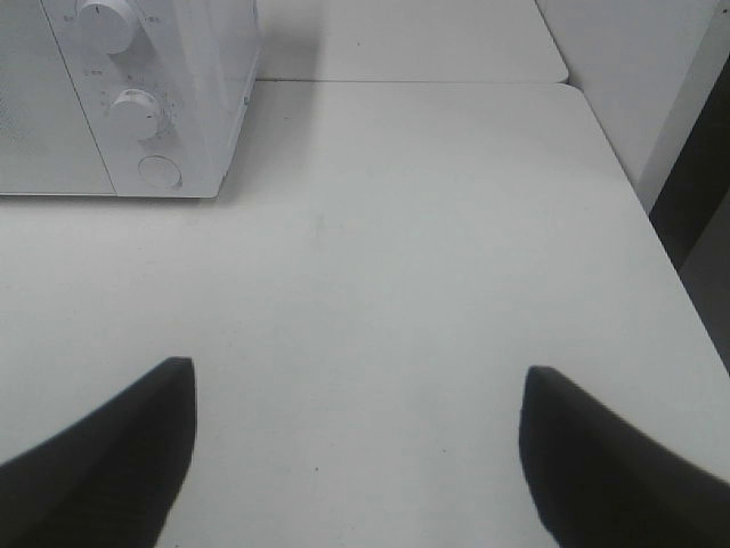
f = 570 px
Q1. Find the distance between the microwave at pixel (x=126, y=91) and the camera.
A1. ~442 millimeters.

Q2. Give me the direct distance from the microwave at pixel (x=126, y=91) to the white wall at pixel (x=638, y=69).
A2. ~464 millimeters.

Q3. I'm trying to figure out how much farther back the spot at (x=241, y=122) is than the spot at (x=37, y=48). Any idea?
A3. ~170 millimeters.

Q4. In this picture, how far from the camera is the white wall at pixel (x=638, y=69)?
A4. ~555 millimeters.

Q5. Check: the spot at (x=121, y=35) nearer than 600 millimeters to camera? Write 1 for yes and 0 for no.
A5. 1

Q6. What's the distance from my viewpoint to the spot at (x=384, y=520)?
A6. ~340 millimeters.

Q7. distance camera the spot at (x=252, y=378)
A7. ~407 millimeters.

